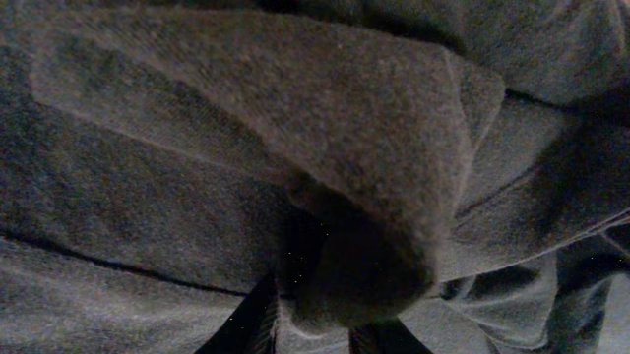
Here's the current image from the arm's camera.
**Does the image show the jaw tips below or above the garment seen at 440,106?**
The jaw tips appear below the garment seen at 440,106 in the image.

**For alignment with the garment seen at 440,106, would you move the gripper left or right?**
Looks like right.

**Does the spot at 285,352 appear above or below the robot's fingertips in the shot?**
The spot at 285,352 appears below the robot's fingertips in the shot.

